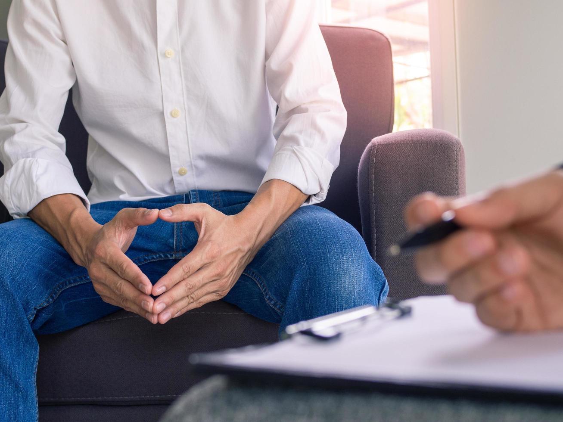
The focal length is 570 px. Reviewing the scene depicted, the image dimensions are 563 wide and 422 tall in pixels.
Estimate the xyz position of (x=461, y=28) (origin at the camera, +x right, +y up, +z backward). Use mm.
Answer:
(715, 724, -2281)

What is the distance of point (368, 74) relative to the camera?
1.47 metres

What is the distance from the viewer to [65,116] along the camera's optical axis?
1.46m

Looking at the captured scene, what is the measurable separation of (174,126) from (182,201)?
0.15 m

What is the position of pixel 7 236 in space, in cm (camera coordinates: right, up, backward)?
(-42, -4, -86)

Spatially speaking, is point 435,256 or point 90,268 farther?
point 90,268

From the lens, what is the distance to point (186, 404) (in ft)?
0.74

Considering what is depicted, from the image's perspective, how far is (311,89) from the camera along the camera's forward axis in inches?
40.9

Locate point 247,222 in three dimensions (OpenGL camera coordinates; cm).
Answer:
(-5, -2, -86)

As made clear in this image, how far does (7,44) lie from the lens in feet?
4.83

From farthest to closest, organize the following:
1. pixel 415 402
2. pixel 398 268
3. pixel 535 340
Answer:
pixel 398 268, pixel 535 340, pixel 415 402

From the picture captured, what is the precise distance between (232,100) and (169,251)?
0.33 m

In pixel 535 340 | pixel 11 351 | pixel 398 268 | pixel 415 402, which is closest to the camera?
pixel 415 402

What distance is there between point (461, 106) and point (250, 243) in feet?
5.59

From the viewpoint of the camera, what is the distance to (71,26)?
1098mm

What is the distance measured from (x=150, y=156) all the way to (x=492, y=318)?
908 millimetres

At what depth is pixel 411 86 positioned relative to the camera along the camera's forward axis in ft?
8.20

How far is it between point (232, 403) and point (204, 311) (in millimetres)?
706

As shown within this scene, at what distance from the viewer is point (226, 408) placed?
22 centimetres

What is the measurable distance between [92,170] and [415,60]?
1.73m

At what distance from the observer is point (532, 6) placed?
6.66ft

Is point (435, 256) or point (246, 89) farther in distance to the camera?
point (246, 89)

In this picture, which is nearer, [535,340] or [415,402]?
[415,402]
